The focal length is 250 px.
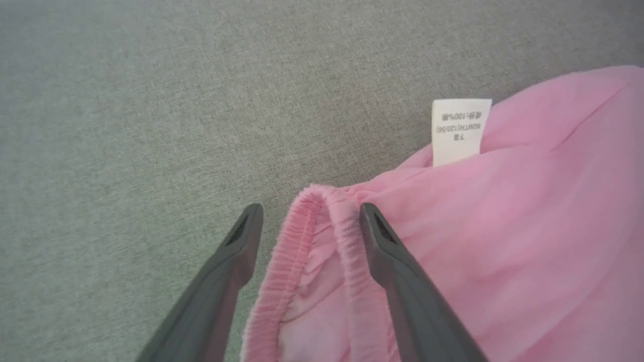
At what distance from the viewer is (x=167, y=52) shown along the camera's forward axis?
147mm

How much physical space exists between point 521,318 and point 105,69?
244 millimetres

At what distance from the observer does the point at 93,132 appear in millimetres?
127

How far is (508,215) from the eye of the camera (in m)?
0.108

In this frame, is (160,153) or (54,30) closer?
(160,153)

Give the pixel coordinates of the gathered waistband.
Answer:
[347, 236]

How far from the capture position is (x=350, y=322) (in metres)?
0.095

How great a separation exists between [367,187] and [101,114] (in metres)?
0.146

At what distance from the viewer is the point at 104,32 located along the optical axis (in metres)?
0.154

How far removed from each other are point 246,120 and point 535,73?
182 millimetres

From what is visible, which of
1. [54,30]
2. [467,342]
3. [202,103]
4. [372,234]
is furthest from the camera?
[54,30]

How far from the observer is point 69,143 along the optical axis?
4.93 inches

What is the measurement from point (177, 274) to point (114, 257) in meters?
0.031

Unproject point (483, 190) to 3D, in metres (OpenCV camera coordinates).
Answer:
(0.072, 0.007, 0.109)

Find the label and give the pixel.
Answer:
[460,131]

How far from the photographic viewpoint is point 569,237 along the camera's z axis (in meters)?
0.106

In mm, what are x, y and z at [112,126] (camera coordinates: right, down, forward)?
(-110, -25, 129)

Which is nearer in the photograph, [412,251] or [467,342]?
[467,342]

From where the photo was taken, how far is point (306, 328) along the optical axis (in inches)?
3.87
